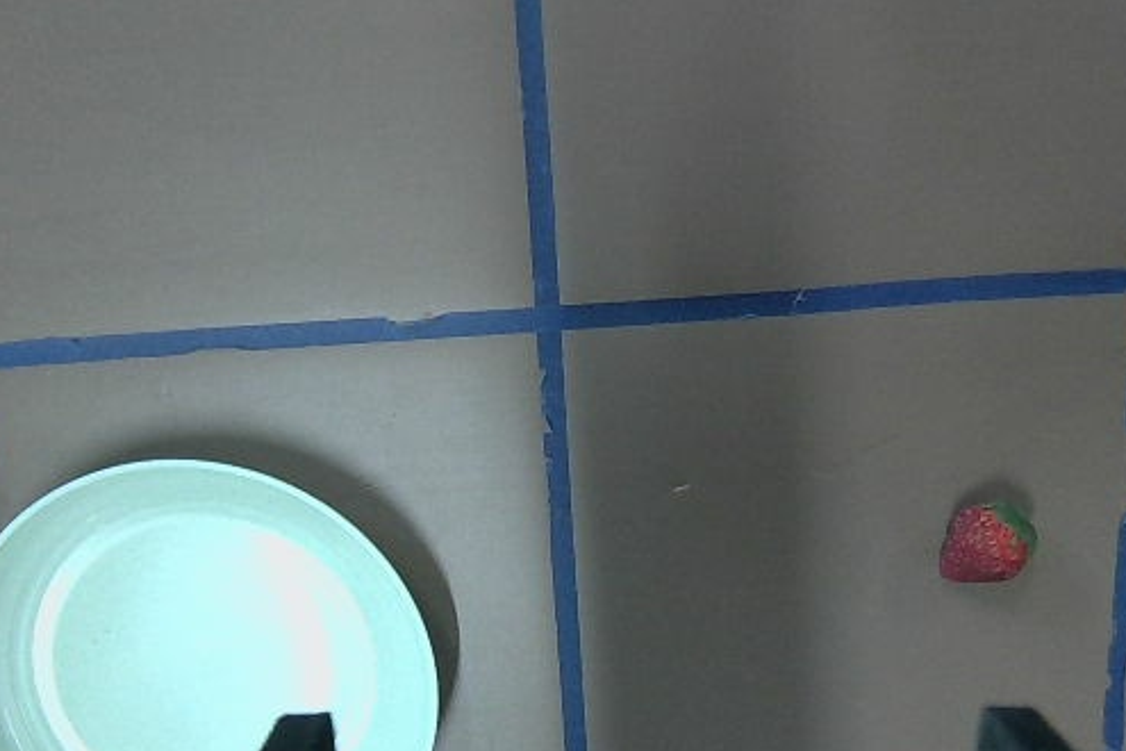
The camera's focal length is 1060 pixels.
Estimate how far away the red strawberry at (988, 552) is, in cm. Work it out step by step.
Real size ≈ 3.1 cm
Edges: (988, 504), (988, 581)
Size in the image = 581 - 504 = 77 px
Distance = focal length * real size / size in the image = 1060 * 3.1 / 77 = 42.7 cm
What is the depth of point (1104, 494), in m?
0.441
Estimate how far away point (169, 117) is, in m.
0.398
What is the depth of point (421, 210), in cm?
40.8
